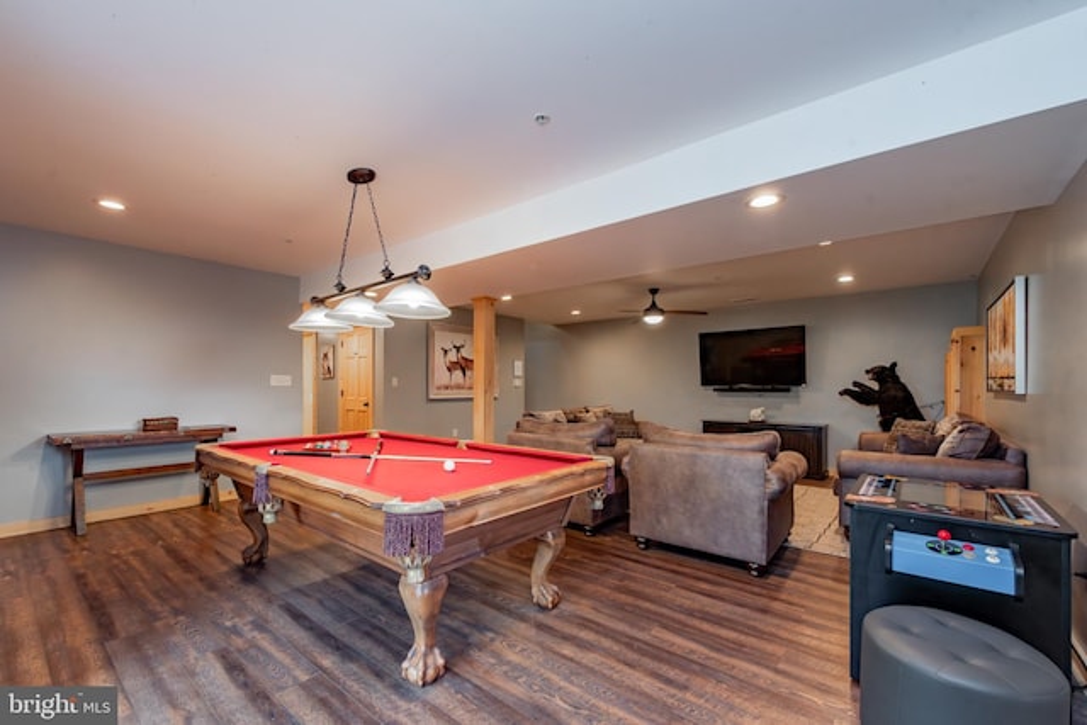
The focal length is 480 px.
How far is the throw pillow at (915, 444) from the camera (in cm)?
350.8
